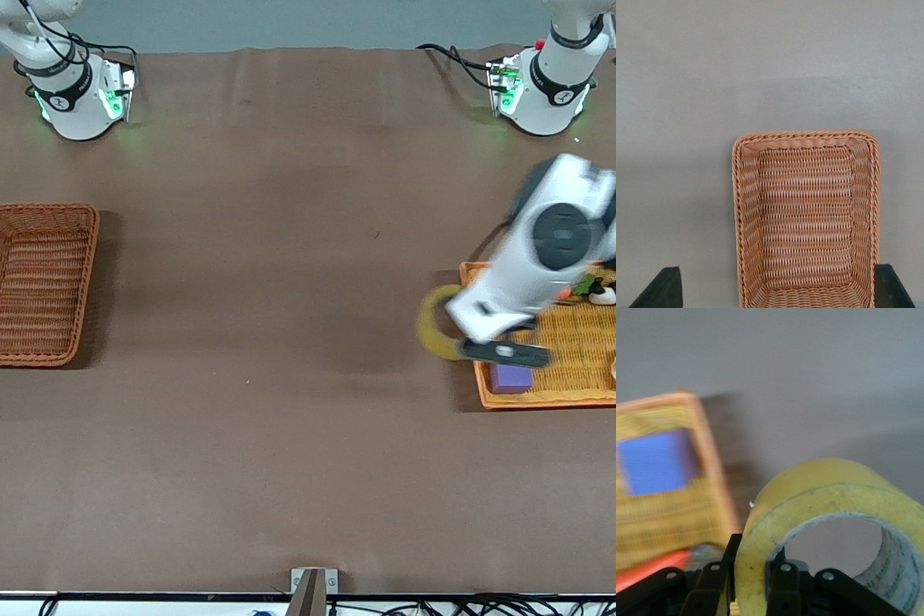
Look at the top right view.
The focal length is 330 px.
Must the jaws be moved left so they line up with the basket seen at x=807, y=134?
no

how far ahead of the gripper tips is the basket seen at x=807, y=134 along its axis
~39.9 centimetres

